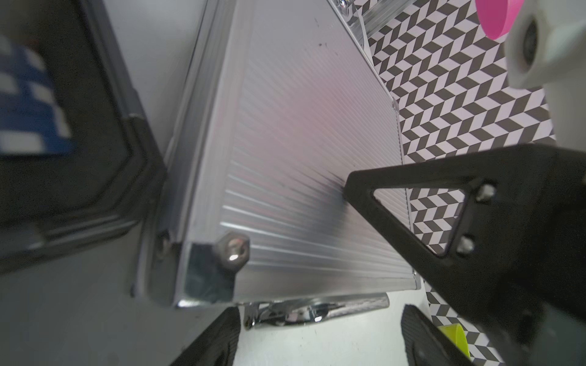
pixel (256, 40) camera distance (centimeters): 10
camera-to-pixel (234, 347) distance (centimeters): 9
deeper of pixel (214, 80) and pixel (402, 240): pixel (402, 240)
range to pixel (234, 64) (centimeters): 8
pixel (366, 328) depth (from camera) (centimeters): 23
